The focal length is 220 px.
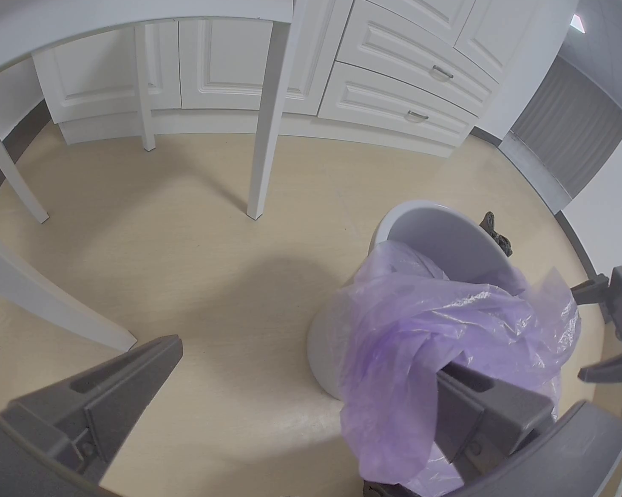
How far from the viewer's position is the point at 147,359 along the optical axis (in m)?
0.063

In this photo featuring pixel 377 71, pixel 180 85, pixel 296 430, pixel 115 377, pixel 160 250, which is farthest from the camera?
pixel 377 71

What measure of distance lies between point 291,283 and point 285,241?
89mm

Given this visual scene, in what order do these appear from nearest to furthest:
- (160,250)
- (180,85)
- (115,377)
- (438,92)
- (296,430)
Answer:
(115,377), (296,430), (160,250), (180,85), (438,92)

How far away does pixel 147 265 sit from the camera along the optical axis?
0.321m

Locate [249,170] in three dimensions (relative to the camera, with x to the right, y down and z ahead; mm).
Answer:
(-154, -199, 522)

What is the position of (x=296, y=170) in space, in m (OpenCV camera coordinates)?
(-0.037, -0.210, 0.572)

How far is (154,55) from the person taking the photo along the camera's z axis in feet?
1.029

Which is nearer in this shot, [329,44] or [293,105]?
[329,44]

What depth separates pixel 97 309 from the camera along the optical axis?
0.253 metres

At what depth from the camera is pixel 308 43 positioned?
16.51 inches

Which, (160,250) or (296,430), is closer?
(296,430)

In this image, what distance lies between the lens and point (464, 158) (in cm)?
112.4

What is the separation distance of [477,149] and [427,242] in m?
1.772

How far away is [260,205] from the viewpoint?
1.372 feet

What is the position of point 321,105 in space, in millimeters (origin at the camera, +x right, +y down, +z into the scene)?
(41, -429, 591)

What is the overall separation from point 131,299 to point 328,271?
358 millimetres

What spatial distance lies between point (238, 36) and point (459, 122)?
3.056 feet

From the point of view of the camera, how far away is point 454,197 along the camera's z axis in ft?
2.557

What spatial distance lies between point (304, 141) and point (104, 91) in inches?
23.79

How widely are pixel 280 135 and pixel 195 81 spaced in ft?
1.024

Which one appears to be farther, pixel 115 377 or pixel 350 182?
pixel 350 182

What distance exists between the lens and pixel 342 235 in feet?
1.625
